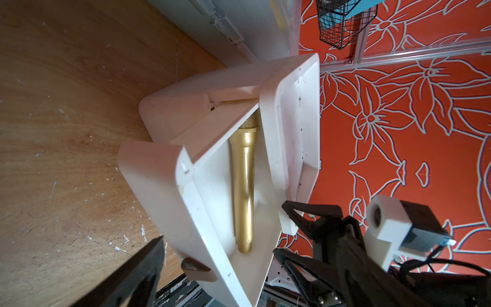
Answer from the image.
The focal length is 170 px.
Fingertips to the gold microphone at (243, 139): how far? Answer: Roughly 16.3 cm
